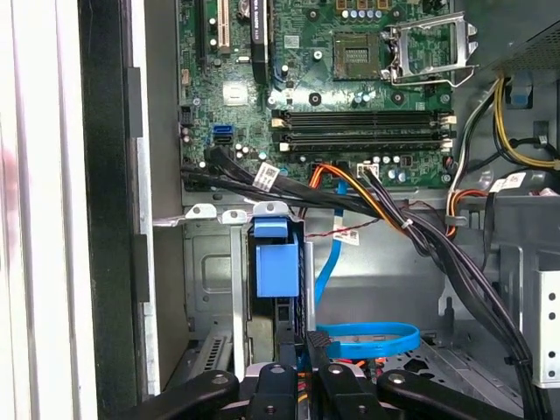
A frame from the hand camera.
Query: How far away from the viewer does the spot at (268, 191) sit?
Result: The spot at (268, 191) lies at roughly 9.8in from the camera.
Query: please estimate depth for the cage at pixel (219, 280)
Result: The cage at pixel (219, 280) lies at roughly 12.9in from the camera.
Query: how far between the spot at (337, 133) and the cage at pixel (219, 280)
Result: The Euclidean distance from the spot at (337, 133) to the cage at pixel (219, 280) measures 6.8in.
Query: If I'm looking through this camera, how far away is the spot at (248, 29)?
Result: The camera's distance to the spot at (248, 29) comes out to 12.0in.
Query: Which one is closer up, the spot at (485, 59) or the spot at (79, 199)?
Result: Between the spot at (485, 59) and the spot at (79, 199), the one more in the foreground is the spot at (485, 59).
Query: So how far away from us is the spot at (337, 133) in this picture?
Result: Looking through the camera, the spot at (337, 133) is about 12.1in away.
